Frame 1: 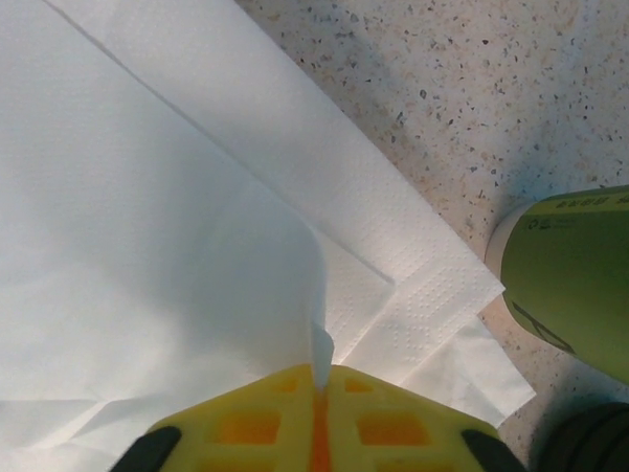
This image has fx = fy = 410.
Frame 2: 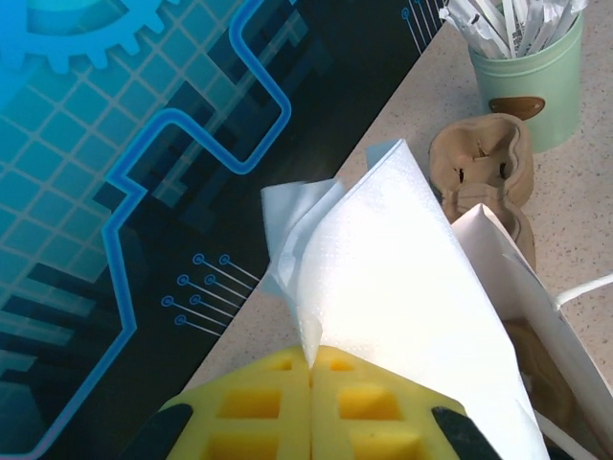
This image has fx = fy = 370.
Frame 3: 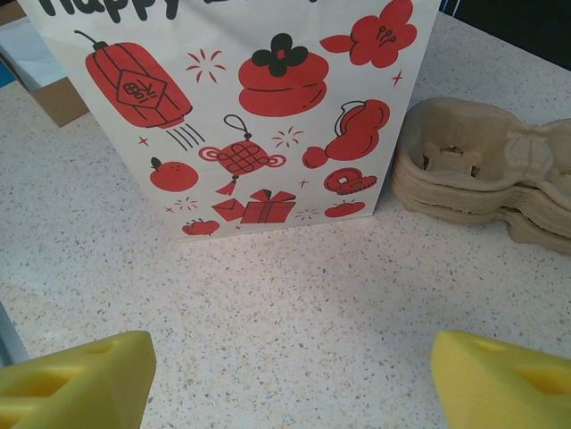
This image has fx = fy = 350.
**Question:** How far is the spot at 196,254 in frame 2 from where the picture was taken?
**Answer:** 53.2 cm.

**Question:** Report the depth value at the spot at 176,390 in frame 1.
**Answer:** 11.1 cm.

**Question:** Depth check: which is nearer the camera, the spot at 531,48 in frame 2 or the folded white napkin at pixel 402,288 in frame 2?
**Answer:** The folded white napkin at pixel 402,288 in frame 2.

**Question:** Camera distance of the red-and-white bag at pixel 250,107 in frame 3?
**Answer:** 22.3 cm.

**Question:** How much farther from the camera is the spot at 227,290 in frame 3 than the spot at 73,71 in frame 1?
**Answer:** 24.7 cm.

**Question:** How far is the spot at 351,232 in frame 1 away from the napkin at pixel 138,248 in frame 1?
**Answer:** 5.5 cm.

